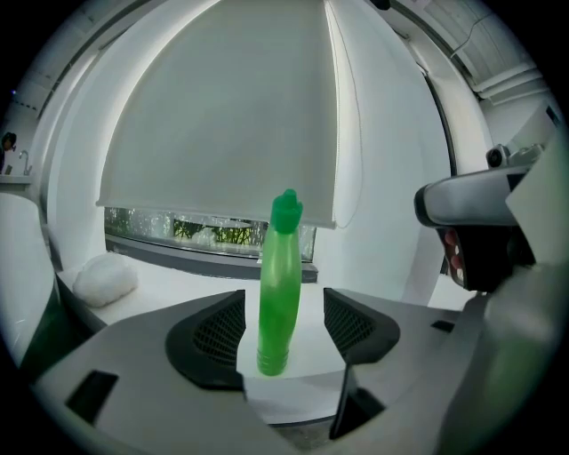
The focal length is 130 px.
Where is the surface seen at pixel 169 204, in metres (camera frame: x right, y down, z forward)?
(-0.275, -0.050, 0.261)

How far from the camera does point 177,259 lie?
1.184 ft

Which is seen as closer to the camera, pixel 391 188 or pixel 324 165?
pixel 391 188

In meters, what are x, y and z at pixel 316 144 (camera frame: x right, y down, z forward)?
(0.075, -0.189, 0.279)

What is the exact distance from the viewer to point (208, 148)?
10.17 inches

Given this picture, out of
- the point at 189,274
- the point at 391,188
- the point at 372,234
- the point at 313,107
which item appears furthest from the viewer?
the point at 189,274

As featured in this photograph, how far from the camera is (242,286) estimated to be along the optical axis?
34.5 cm

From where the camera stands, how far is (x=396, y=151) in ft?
0.490

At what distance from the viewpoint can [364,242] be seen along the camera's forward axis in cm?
22.2

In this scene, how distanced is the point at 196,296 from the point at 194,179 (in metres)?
0.278

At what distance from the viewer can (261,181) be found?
27.7 cm

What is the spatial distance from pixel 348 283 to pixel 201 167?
410 mm

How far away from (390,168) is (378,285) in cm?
18.4

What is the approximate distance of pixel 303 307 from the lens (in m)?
0.287

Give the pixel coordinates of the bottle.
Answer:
[280, 283]

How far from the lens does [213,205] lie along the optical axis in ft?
0.890

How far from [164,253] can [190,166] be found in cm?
31.7

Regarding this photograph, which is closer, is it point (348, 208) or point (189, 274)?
point (348, 208)
